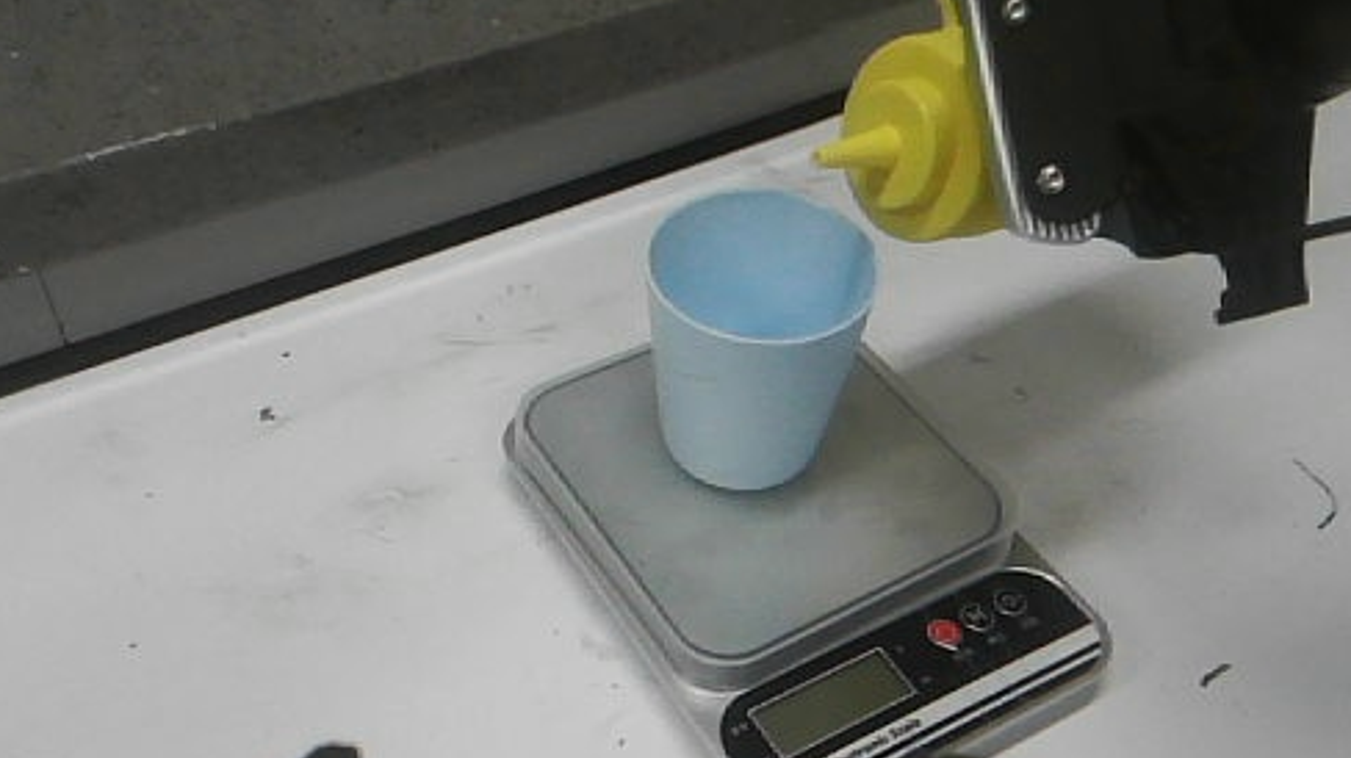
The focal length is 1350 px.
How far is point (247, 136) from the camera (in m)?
0.522
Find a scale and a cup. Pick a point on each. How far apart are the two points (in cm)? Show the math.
Scale: at (851, 621), depth ≈ 45.3 cm
Cup: at (757, 269), depth ≈ 46.7 cm
Gap in the image plane ≈ 12.4 cm
Depth gap = 46.7 − 45.3 = 1.4 cm
Distance = √(gap in the image plane² + depth gap²) = √(12.4² + 1.4²) = 12.5 cm
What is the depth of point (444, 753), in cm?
45.0
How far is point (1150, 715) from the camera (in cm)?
47.0
